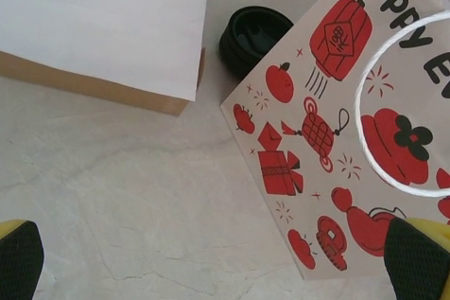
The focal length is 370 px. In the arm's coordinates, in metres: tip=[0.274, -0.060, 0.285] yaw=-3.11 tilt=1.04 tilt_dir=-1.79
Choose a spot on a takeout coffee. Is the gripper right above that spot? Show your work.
Takeout coffee: pixel (244, 48)
Where the gripper would land: (87, 294)
Offset right in the image ≈ 0.127 m
Offset up in the image ≈ 0.245 m
Image right, in the arm's axes = (cos(yaw), sin(yaw)) = (cos(-3.11), sin(-3.11)) = (-1.000, -0.032)
Image up, in the arm's axes = (-sin(yaw), cos(yaw)) = (0.032, -1.000)
Move = offset right · image right + offset up · image up = 0.127 · (-1.000, -0.032) + 0.245 · (0.032, -1.000) = (-0.119, -0.249) m
New position = tip + move = (0.274, -0.060) + (-0.119, -0.249) = (0.155, -0.309) m
Length of the move = √((-0.119)² + (-0.249)²) = 0.276 m
Lined up (within 0.02 m)? 0.276 ≥ 0.02, so no
